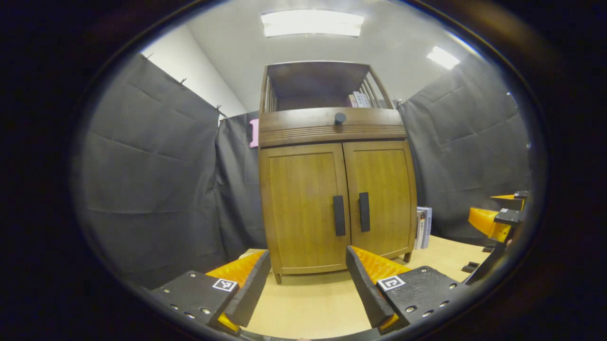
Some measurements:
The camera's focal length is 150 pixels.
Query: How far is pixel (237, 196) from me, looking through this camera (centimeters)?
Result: 112.3 centimeters.
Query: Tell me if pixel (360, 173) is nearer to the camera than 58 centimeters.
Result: Yes.
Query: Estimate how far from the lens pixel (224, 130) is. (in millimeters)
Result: 1210 millimeters.
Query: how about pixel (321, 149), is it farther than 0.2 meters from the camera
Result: Yes.
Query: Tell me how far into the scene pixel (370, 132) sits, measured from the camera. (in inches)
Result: 18.2 inches.
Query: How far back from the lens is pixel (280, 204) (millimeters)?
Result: 429 millimeters.
